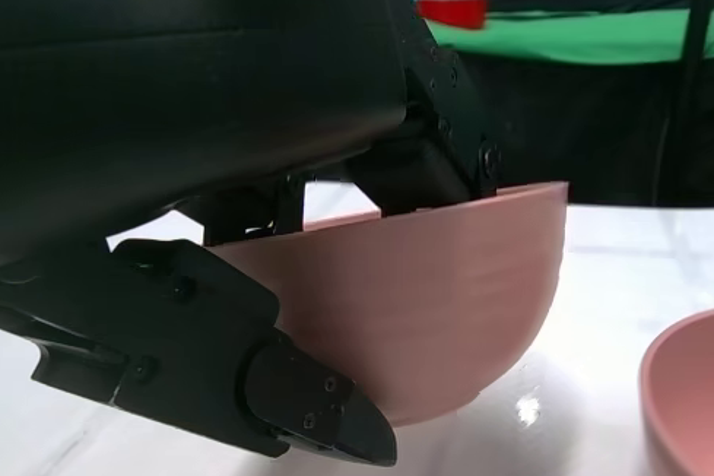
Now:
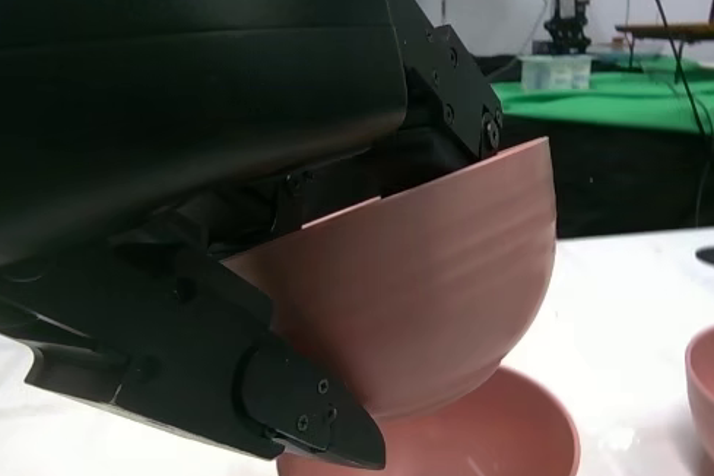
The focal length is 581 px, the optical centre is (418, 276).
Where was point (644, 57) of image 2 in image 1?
out of view
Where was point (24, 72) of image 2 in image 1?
on the gripper
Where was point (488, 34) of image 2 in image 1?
out of view
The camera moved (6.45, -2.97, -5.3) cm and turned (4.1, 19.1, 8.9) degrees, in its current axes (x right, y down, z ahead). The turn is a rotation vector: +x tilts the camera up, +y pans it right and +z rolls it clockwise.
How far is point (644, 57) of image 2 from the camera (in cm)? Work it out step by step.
In image 1: out of view, so can't triangulate
Estimated depth ≈ 131.0 cm
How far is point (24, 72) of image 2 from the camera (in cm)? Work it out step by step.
In image 1: it moves with the camera, so can't triangulate
Estimated depth ≈ 5.5 cm
